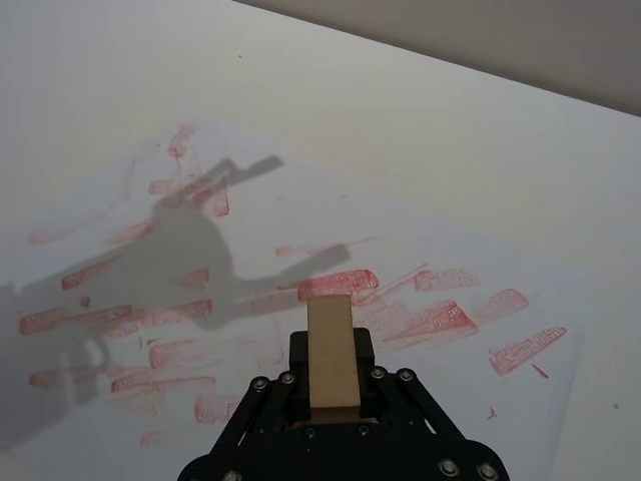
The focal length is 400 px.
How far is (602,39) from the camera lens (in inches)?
10.36

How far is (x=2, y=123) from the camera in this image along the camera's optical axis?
342 mm

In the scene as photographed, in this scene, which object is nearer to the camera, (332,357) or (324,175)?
(332,357)

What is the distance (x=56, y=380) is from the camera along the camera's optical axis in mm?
215

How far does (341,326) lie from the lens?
0.507 feet

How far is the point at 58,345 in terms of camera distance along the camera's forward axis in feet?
0.740

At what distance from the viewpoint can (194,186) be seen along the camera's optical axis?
274mm

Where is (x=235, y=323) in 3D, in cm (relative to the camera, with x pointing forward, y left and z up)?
(21.4, 4.7, -4.5)

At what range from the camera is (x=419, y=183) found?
0.838ft

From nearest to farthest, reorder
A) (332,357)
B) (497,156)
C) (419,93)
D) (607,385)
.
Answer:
1. (332,357)
2. (607,385)
3. (497,156)
4. (419,93)

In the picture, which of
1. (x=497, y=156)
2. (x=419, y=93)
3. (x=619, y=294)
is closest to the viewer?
(x=619, y=294)

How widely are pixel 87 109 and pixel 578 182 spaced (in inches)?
14.97

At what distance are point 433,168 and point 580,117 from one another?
4.68 inches

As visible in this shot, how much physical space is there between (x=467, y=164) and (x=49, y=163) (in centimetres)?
31.4

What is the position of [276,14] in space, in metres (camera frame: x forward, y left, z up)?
(0.366, 0.043, 0.212)

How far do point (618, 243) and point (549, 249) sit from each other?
3.8 cm

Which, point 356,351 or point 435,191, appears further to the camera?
point 435,191

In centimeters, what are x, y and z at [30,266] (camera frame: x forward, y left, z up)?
(25.6, 19.2, -1.7)

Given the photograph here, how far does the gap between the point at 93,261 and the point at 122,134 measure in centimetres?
11.6

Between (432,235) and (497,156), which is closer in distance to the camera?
(432,235)

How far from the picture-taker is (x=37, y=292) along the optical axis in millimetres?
245

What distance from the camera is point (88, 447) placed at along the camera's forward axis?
0.196 meters

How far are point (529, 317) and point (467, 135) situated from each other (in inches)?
5.55
